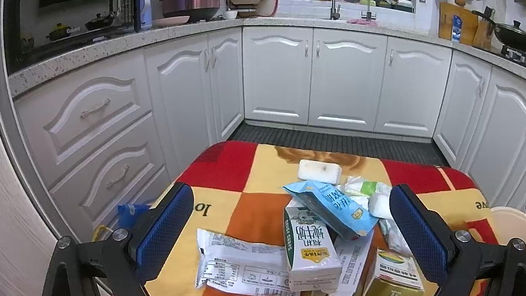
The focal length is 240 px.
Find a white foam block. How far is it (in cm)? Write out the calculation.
Location: (318, 171)
Edge pixels: (298, 168), (341, 175)
Size in pixels = √((341 − 298)² + (175 − 168)²) = 44 px
True size ≈ 6.1 cm
Depth = focal length × true size ÷ size in pixels = 240 × 6.1 ÷ 44 = 33.3 cm
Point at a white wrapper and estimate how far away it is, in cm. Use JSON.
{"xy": [241, 265], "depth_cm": 21.9}
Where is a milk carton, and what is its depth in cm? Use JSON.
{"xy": [310, 248], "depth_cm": 20.9}
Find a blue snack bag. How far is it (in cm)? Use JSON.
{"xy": [333, 206], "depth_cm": 26.2}
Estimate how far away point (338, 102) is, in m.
1.512
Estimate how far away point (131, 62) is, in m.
0.556
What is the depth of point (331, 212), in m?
0.252
